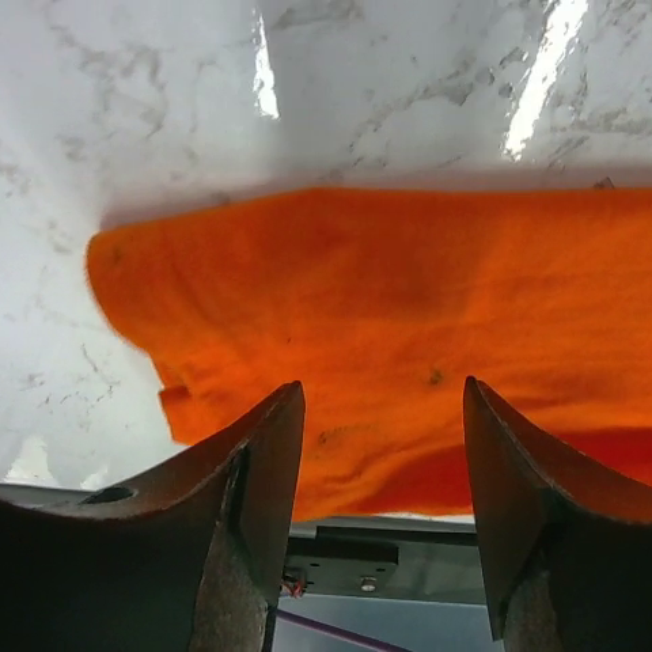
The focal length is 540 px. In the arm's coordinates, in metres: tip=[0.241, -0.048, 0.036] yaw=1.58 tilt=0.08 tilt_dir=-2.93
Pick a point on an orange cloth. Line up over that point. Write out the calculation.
Orange cloth: at (640, 319)
Going straight down, the gripper lands at: (381, 349)
Error right in the picture ≈ 0.075 m
Error up in the picture ≈ 0.010 m
Picture right, in the arm's axes = (cos(yaw), sin(yaw)) = (cos(1.58), sin(1.58)) = (-0.009, 1.000)
Picture up, in the arm's axes = (-sin(yaw), cos(yaw)) = (-1.000, -0.009)
Move = error right * picture right + error up * picture up = 0.075 * (-0.009, 1.000) + 0.010 * (-1.000, -0.009) = (-0.011, 0.075) m
Goal = tip + move = (0.241, -0.048) + (-0.011, 0.075) = (0.230, 0.027) m
Distance to move = sqrt((-0.011)^2 + 0.075^2) = 0.076 m
Lined up before moving (within 0.02 m)? 0.076 >= 0.02, so no
